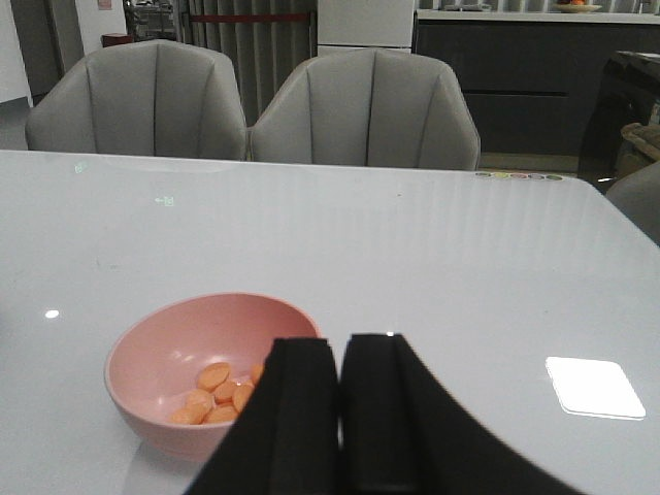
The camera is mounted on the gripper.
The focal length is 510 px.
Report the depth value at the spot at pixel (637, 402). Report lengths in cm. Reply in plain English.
Depth: 37.0cm.
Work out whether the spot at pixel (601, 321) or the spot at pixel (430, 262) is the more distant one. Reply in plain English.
the spot at pixel (430, 262)
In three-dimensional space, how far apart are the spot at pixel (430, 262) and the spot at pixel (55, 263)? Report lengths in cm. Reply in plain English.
~40.5cm
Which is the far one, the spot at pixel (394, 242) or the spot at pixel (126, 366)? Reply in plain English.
The spot at pixel (394, 242) is deeper.
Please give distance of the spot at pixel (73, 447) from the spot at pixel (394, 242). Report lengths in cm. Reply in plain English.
It's about 38.8cm.
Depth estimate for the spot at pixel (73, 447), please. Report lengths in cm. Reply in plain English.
About 32.7cm from the camera.
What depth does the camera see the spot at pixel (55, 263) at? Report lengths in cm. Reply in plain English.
About 54.7cm.
